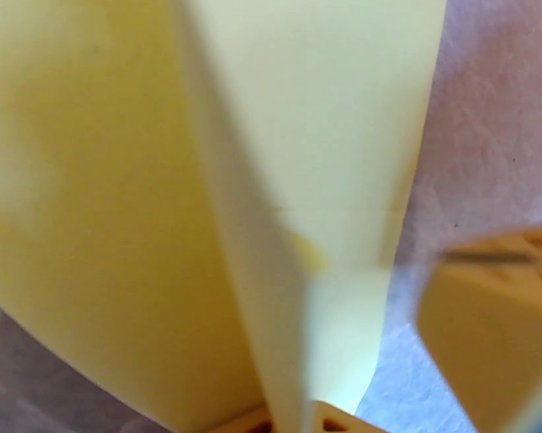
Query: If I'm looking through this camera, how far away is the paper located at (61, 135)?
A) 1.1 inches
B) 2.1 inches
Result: B) 2.1 inches
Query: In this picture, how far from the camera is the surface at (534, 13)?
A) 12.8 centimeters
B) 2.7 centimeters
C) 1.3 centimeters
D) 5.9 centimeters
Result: A) 12.8 centimeters
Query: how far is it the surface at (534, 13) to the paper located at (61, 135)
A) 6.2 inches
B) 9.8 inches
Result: A) 6.2 inches
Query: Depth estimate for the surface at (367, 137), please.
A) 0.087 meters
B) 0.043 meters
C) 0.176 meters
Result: A) 0.087 meters
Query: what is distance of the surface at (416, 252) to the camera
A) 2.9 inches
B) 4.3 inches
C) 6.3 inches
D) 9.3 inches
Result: B) 4.3 inches
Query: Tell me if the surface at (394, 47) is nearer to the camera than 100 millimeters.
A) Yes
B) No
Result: A) Yes
